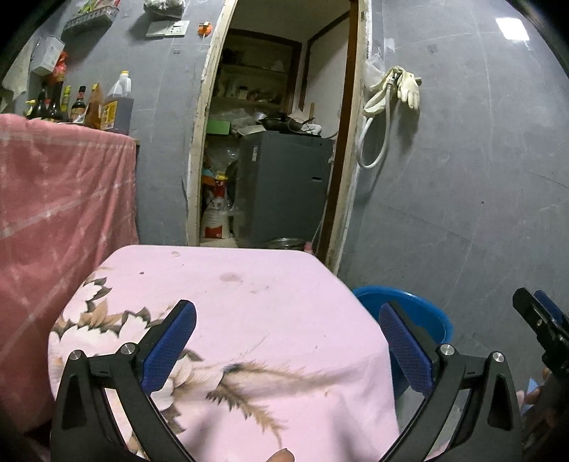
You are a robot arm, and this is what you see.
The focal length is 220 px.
What's the distance from my viewpoint to the surface at (199, 95)? Round it.
64 cm
What's the distance from my viewpoint to the surface at (184, 270)? Round it.
35 cm
What's the distance from my viewpoint to the surface at (357, 79)? Round it.
84 cm
What's the distance from my viewpoint to the surface at (349, 315)? Round it.
29 cm
